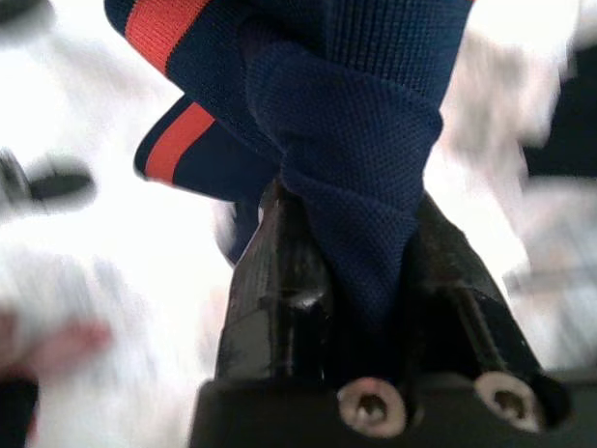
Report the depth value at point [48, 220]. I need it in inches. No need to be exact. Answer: about 27 inches
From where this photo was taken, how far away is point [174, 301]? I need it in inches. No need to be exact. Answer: about 31 inches
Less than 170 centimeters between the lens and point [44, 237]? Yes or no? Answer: yes
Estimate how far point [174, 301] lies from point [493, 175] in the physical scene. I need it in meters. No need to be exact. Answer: about 0.83 meters
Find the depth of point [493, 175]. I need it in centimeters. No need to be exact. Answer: about 99 centimeters
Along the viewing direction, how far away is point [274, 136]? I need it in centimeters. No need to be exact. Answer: about 7 centimeters
